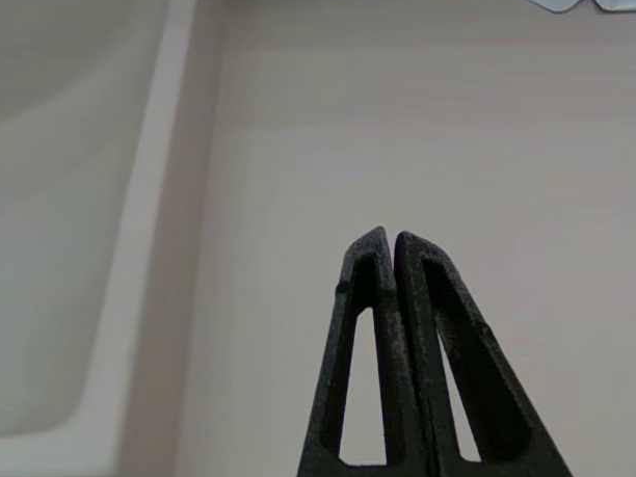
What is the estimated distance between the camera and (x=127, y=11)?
42.9cm

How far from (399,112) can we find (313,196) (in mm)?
84

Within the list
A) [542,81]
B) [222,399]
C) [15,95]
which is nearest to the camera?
[222,399]

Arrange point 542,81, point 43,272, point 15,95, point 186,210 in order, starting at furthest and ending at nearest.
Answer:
point 15,95 → point 542,81 → point 43,272 → point 186,210

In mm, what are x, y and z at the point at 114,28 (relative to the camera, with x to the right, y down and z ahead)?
(-128, -132, 434)

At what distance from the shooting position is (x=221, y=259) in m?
0.329

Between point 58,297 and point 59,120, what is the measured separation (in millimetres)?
151

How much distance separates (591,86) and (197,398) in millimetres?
298

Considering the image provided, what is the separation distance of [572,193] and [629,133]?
6.5 cm

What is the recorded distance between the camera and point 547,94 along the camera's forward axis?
40.2cm

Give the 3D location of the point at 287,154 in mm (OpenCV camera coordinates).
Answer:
(-17, -46, 375)

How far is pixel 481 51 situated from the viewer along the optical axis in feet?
1.417

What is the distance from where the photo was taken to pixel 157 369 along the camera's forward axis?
0.253m

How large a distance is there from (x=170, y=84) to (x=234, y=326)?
12.6 cm

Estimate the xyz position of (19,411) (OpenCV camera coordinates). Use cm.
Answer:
(-14.3, 8.3, 31.8)

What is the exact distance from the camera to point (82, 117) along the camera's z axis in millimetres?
441

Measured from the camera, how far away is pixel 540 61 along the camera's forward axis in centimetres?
42.3

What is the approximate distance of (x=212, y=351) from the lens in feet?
0.965

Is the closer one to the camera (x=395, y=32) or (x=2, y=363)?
(x=2, y=363)

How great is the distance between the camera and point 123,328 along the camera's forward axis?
0.242 metres

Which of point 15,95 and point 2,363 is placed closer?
point 2,363

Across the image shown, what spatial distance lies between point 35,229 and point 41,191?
32 millimetres

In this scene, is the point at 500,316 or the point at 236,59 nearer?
the point at 500,316
